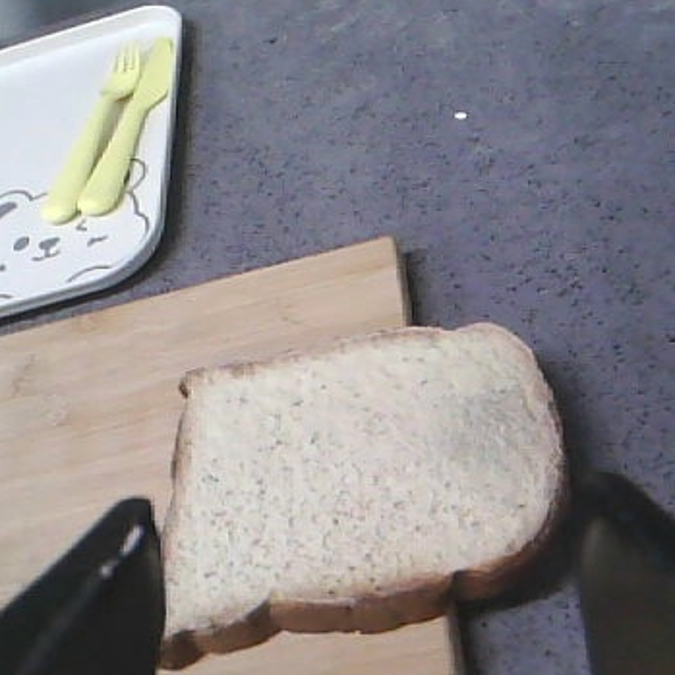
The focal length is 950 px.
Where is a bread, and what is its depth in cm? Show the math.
Position in the image: (368, 482)
Opposite edges: (167, 520), (561, 449)
Size in pixels = √((561 − 167)² + (520 − 449)²) = 400 px
Actual size ≈ 13.4 cm
Distance = focal length × actual size / size in pixels = 950 × 13.4 / 400 = 31.8 cm
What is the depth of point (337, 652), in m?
0.29
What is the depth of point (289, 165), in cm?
50.5
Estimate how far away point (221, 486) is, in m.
0.33
